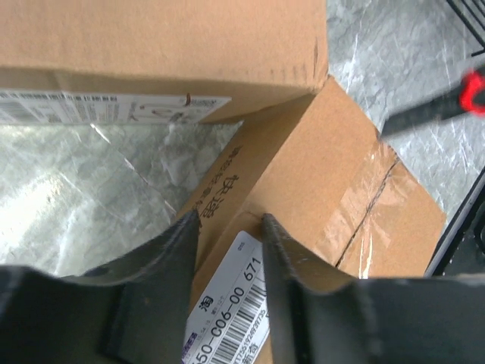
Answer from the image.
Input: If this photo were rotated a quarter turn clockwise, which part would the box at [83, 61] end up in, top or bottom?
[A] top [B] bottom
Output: [A]
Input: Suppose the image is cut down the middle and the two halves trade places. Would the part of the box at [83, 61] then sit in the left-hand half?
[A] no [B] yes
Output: [A]
